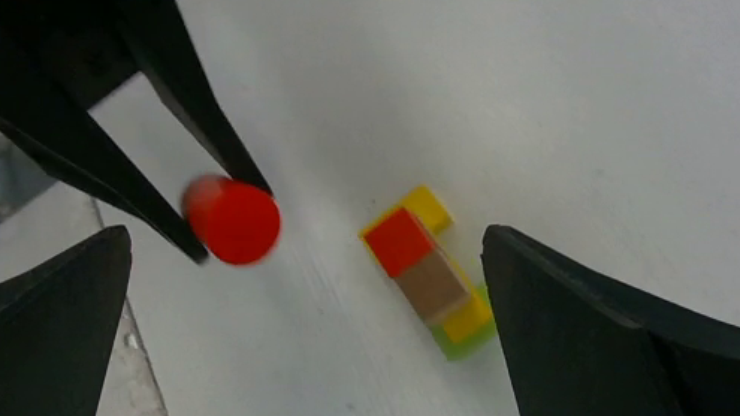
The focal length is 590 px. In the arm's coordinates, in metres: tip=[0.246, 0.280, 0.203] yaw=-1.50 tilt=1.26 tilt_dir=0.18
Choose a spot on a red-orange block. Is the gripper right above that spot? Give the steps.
Red-orange block: pixel (398, 238)
Where the gripper would land: (410, 291)
Offset right in the image ~ -0.004 m
Offset up in the image ~ 0.024 m
Image right, in the arm's axes = (cos(yaw), sin(yaw)) = (cos(-1.50), sin(-1.50)) = (0.071, -0.997)
Image up, in the arm's axes = (-sin(yaw), cos(yaw)) = (0.997, 0.071)
Move = offset right * image right + offset up * image up = -0.004 * (0.071, -0.997) + 0.024 * (0.997, 0.071) = (0.024, 0.006) m
Target = tip + move = (0.246, 0.280) + (0.024, 0.006) = (0.270, 0.286) m
Distance to move = sqrt(0.024**2 + 0.006**2) = 0.025 m
Lined up (within 0.02 m)? 0.025 >= 0.02, so no
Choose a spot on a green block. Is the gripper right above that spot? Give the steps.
Green block: pixel (455, 350)
Where the gripper would land: (410, 291)
Offset right in the image ~ 0.010 m
Offset up in the image ~ -0.024 m
Image right, in the arm's axes = (cos(yaw), sin(yaw)) = (cos(-1.50), sin(-1.50)) = (0.071, -0.997)
Image up, in the arm's axes = (-sin(yaw), cos(yaw)) = (0.997, 0.071)
Move = offset right * image right + offset up * image up = 0.010 * (0.071, -0.997) + (-0.024) * (0.997, 0.071) = (-0.023, -0.012) m
Target = tip + move = (0.246, 0.280) + (-0.023, -0.012) = (0.223, 0.268) m
Distance to move = sqrt((-0.023)**2 + (-0.012)**2) = 0.026 m
Lined up (within 0.02 m)? 0.026 >= 0.02, so no
